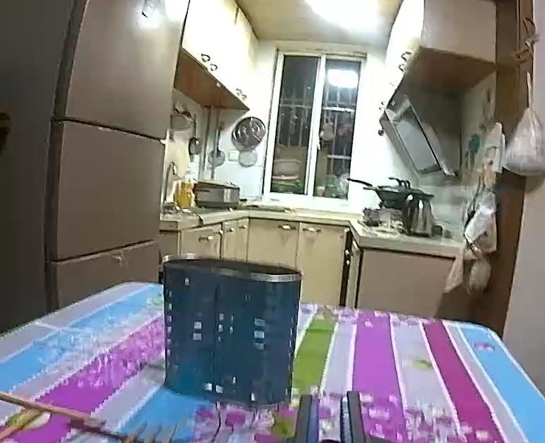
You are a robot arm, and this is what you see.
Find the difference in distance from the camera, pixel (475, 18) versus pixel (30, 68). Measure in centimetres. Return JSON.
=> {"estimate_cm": 69.7}
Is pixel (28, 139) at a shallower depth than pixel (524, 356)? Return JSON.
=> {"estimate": true}
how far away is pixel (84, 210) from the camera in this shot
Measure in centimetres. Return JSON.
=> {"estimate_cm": 110.8}
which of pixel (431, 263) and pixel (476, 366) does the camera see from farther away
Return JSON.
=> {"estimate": "pixel (431, 263)"}
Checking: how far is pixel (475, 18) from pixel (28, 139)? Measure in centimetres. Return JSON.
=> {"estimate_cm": 184.1}
